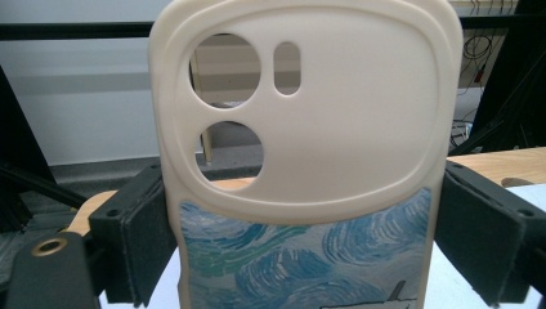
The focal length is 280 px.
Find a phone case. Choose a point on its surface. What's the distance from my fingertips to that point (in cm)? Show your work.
Where the fingertips would meet: pixel (297, 172), depth ≈ 11.4 cm
Phone case: pixel (303, 155), depth ≈ 7.3 cm
Forward = object depth - fingertip depth = 7.3 - 11.4 = -4.1 cm
Right of the fingertips ≈ -0.2 cm
Down from the fingertips ≈ -0.7 cm
Straight-line distance = √(forward² + right² + down²) = √((-4.1)² + (-0.2)² + (-0.7)²) = 4.2 cm
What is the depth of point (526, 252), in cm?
6.3
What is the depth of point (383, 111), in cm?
7.1
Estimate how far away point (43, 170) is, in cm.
103.7
